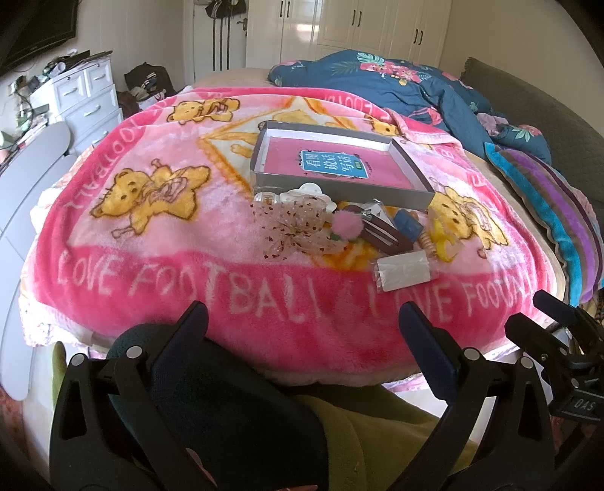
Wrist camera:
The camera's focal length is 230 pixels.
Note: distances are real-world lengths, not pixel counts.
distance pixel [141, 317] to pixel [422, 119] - 96 cm
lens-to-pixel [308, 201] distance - 30 cm
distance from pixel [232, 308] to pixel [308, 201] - 17 cm
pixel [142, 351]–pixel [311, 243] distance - 22 cm
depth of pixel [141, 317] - 19 cm
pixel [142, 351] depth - 6 cm
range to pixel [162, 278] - 22 cm
